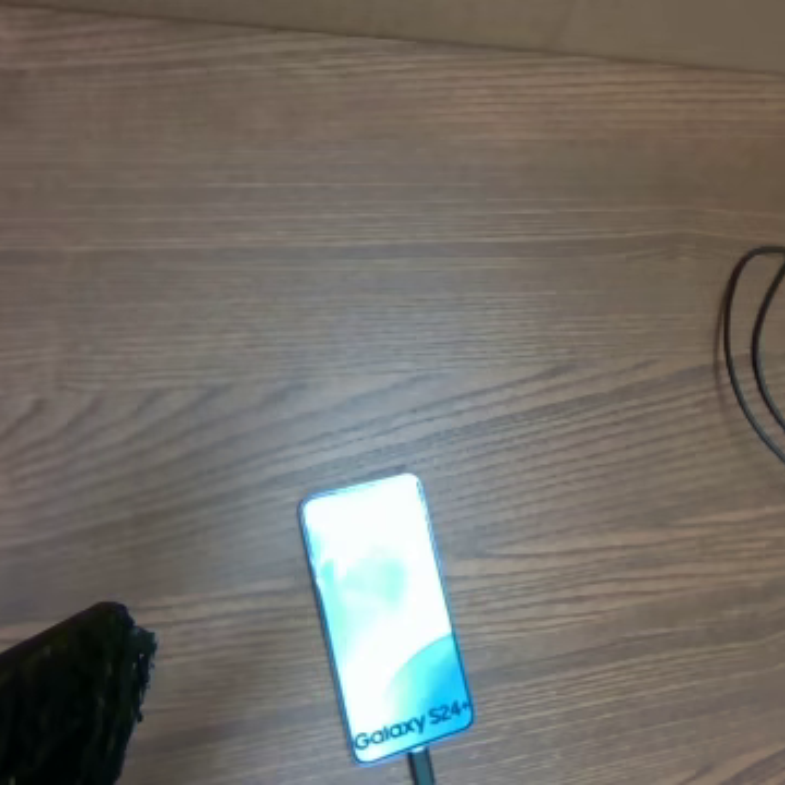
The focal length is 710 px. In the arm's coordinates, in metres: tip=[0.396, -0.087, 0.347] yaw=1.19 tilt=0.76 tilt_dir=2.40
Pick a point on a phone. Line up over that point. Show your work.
Phone: pixel (367, 530)
Spot straight below the gripper: (294, 586)
Offset right in the image: about 0.040 m
Offset up in the image: about 0.033 m
Image right, in the arm's axes = (cos(yaw), sin(yaw)) = (cos(1.19), sin(1.19)) = (0.372, 0.928)
Image up, in the arm's axes = (-sin(yaw), cos(yaw)) = (-0.928, 0.372)
Move = offset right * image right + offset up * image up = 0.040 * (0.372, 0.928) + 0.033 * (-0.928, 0.372) = (-0.016, 0.049) m
Target = tip + move = (0.396, -0.087) + (-0.016, 0.049) = (0.380, -0.038) m
Length of the move = sqrt((-0.016)^2 + 0.049^2) = 0.052 m
Lined up already (within 0.02 m)? 0.052 >= 0.02, so no
